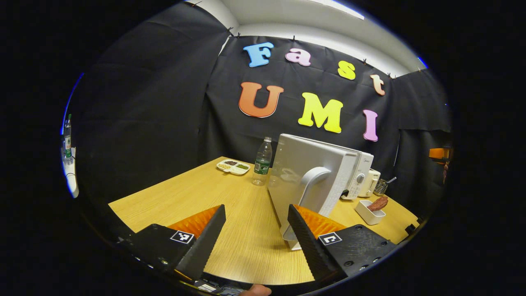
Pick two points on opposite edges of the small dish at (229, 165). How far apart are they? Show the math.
True size ≈ 15.8 cm
Opposite edges: (217, 163), (248, 170)
Size in the image = √((248 − 217)² + (170 − 163)²) = 32 px
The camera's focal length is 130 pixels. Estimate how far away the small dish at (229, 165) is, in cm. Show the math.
Distance = focal length × true size ÷ size in the image = 130 × 15.8 ÷ 32 = 64.2 cm
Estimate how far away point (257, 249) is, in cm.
18.6
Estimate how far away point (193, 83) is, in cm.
65.7
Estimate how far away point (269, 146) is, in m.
0.510
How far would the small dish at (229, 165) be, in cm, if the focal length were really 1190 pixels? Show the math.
Distance = focal length × true size ÷ size in the image = 1190 × 15.8 ÷ 32 = 587.6 cm
